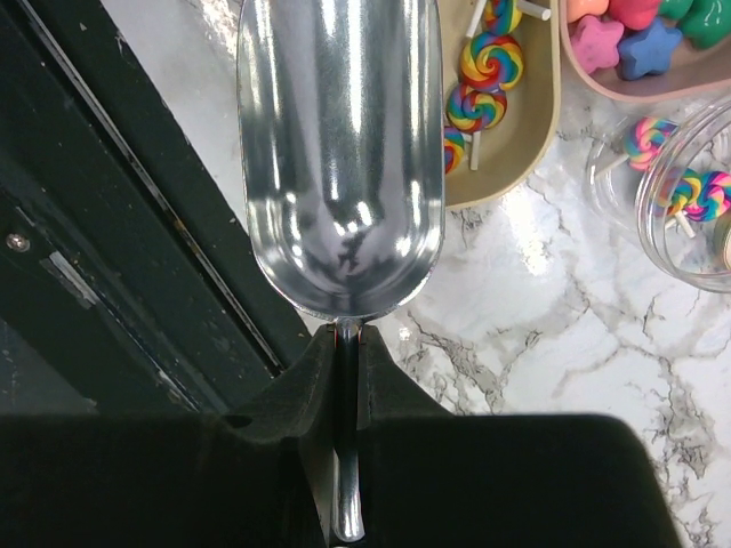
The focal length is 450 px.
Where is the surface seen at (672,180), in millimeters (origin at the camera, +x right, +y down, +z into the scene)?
(120, -38, 176)

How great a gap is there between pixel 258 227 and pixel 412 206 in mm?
45

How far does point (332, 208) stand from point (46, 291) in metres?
0.22

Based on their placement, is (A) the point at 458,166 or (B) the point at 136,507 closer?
(B) the point at 136,507

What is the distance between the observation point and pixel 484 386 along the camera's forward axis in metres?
0.30

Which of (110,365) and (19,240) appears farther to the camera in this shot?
(110,365)

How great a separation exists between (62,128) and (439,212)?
201mm

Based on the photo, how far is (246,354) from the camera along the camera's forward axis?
0.938 feet

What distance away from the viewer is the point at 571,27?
18.7 cm

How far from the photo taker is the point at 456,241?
0.808 feet

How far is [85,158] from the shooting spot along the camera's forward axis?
0.23 m

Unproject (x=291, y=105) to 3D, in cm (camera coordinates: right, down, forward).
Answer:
(-2.0, -4.5, 11.7)

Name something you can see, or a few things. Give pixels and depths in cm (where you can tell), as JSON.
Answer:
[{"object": "clear jar", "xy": [685, 194]}, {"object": "black rail", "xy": [127, 228], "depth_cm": 24.4}, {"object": "silver scoop", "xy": [337, 150], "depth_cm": 12.0}]

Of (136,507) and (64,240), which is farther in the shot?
(64,240)

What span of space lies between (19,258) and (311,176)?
0.718 ft

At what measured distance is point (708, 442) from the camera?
324 millimetres

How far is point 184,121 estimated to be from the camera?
0.708ft

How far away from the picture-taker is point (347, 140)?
0.12 meters
